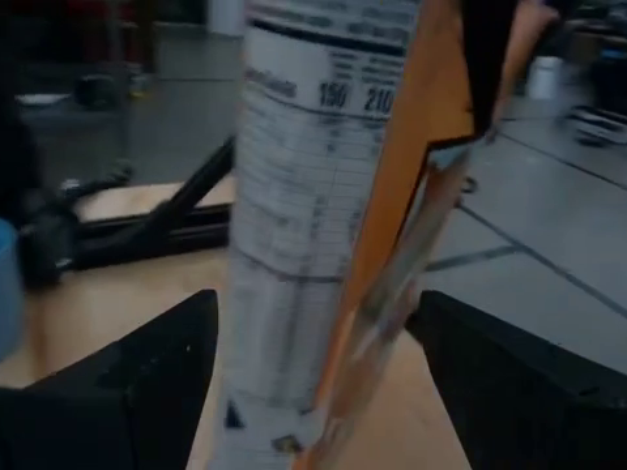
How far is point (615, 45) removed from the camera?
449.5 centimetres

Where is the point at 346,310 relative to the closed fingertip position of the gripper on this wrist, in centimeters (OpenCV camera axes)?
(0.7, 0.4, 2.9)

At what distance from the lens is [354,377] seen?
181 millimetres

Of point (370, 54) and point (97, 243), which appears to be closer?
point (370, 54)

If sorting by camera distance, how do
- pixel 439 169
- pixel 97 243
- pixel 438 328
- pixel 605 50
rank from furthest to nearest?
pixel 605 50, pixel 97 243, pixel 439 169, pixel 438 328

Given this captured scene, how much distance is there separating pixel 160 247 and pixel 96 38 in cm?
320.7

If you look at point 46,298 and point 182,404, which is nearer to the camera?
point 182,404

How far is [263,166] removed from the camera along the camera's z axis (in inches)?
4.63

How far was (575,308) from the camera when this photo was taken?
196.5 cm

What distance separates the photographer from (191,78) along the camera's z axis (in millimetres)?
4452

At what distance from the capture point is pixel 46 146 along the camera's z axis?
2.60 metres

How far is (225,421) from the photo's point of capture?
0.559ft

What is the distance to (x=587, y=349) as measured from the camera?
5.692ft

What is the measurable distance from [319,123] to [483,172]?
3464mm

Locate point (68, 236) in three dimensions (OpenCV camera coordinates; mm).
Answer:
(-267, 2, 444)

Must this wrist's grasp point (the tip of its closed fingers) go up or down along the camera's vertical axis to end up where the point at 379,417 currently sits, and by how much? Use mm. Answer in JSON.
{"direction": "down", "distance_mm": 130}

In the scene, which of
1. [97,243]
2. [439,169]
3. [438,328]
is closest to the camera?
[438,328]

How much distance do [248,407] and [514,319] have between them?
6.260 ft

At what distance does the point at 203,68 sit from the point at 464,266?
3818 millimetres

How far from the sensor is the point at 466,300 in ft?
6.23

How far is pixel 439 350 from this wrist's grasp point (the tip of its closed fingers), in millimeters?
29

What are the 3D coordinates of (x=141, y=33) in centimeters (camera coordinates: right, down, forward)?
(-153.6, -180.2, 368.5)

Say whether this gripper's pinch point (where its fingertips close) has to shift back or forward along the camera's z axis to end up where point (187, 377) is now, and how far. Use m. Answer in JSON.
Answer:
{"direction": "back", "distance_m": 0.029}

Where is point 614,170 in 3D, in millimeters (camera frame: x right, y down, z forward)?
(2579, -554, 3760)

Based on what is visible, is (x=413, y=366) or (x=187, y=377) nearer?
(x=187, y=377)

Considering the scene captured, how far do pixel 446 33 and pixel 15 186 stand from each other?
0.41 meters

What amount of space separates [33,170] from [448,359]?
421mm
